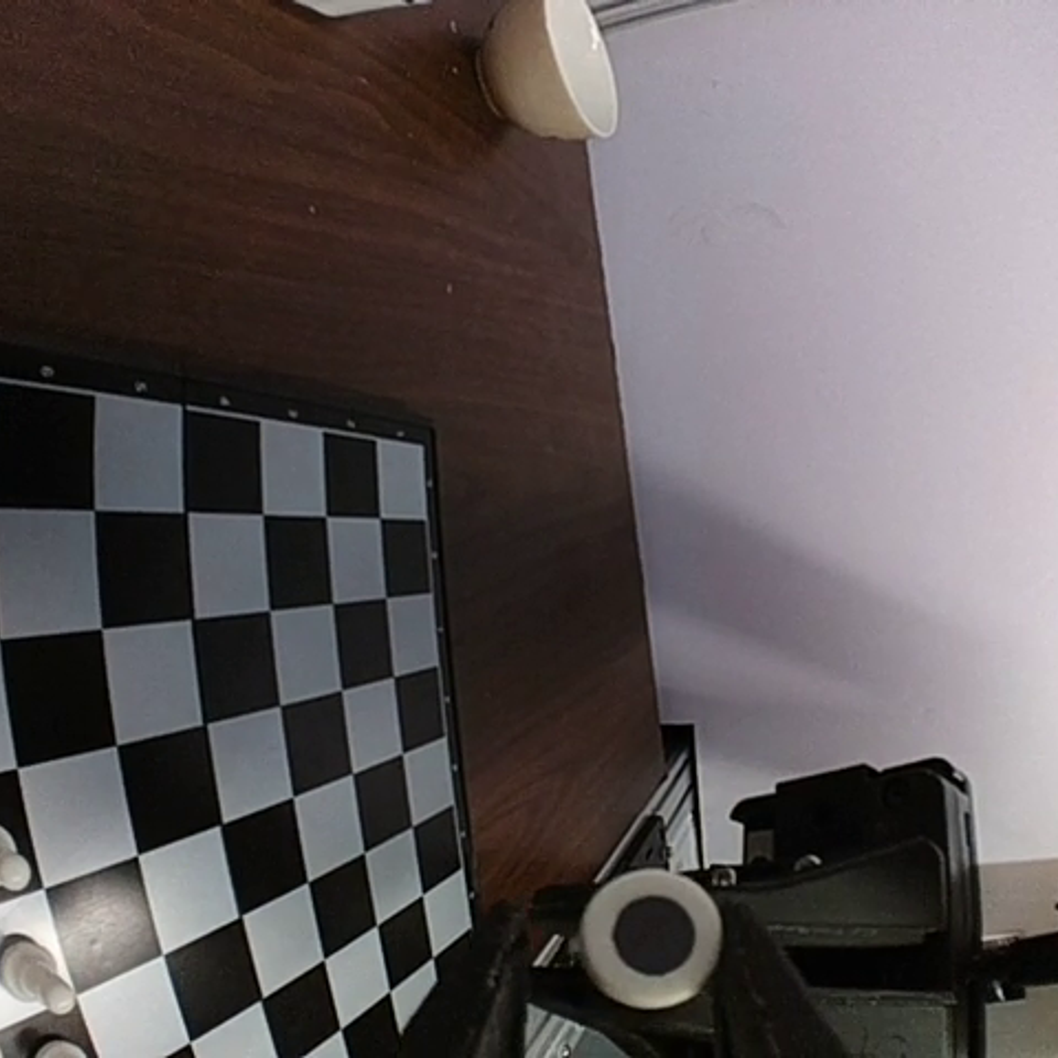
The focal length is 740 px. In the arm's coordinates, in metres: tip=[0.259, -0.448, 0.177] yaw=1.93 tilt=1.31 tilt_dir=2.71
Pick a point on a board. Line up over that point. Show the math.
Board: at (170, 644)
Spot straight below the gripper: (67, 822)
Offset right in the picture ≈ 0.027 m
Offset up in the picture ≈ 0.053 m
Picture right, in the arm's axes = (cos(yaw), sin(yaw)) = (cos(1.93), sin(1.93)) = (-0.352, 0.936)
Picture up, in the arm's axes = (-sin(yaw), cos(yaw)) = (-0.936, -0.352)
Move = offset right · picture right + offset up · picture up = 0.027 · (-0.352, 0.936) + 0.053 · (-0.936, -0.352) = (-0.059, 0.007) m
Goal = tip + move = (0.259, -0.448) + (-0.059, 0.007) = (0.200, -0.441) m
Distance to move = √((-0.059)² + 0.007²) = 0.059 m
Lined up already (within 0.02 m)? 0.059 ≥ 0.02, so no
